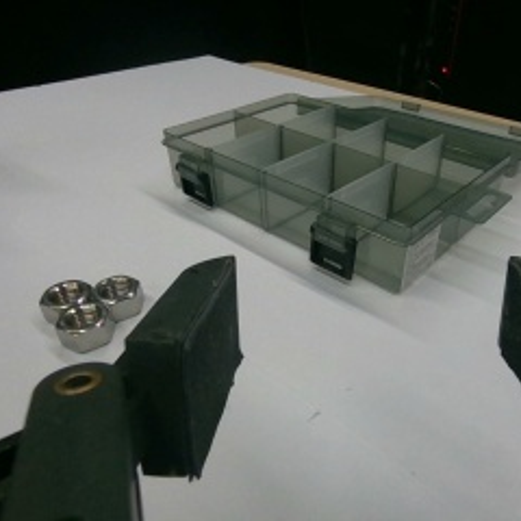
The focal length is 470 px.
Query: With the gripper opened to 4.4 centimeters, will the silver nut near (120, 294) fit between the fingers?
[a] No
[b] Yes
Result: b
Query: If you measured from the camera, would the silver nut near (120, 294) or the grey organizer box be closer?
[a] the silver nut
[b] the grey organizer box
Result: a
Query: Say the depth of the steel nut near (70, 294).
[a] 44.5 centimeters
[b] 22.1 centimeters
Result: b
